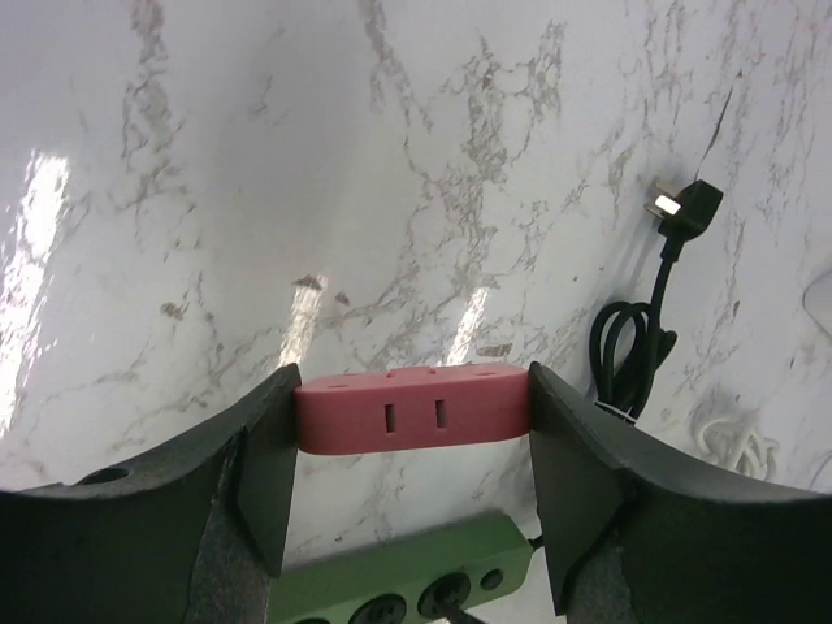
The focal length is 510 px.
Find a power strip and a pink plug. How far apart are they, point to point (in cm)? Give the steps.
Power strip: pixel (469, 564), depth ≈ 31.8 cm
Pink plug: pixel (423, 406), depth ≈ 12.9 cm
Difference across the image ≈ 13.7 cm
Depth difference = 31.8 − 12.9 = 18.9 cm
Straight-line distance = √(difference across the image² + depth difference²) = √(13.7² + 18.9²) = 23.3 cm
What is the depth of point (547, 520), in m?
0.12
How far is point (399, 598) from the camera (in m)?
0.30
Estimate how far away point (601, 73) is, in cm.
29.4
